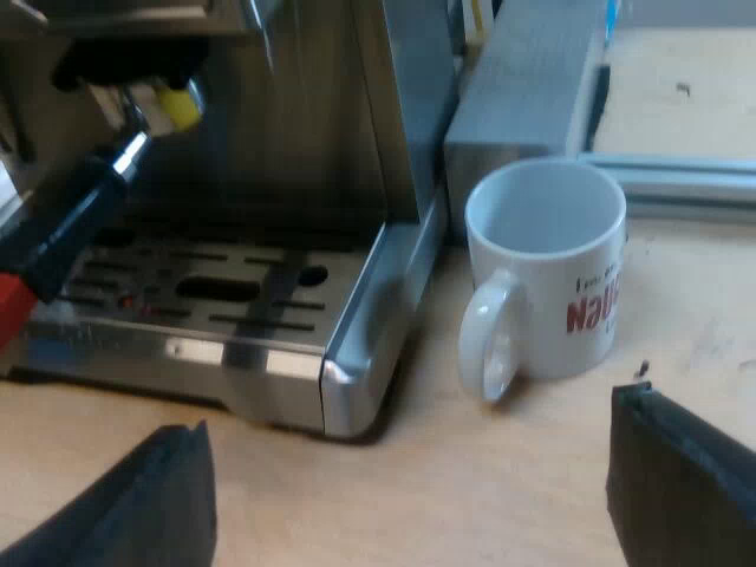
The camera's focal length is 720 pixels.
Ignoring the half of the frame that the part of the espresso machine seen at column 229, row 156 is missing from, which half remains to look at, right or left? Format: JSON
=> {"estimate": "left"}
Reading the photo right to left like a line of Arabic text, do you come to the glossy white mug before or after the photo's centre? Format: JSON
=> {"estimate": "before"}
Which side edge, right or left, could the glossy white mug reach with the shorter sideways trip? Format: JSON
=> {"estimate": "right"}
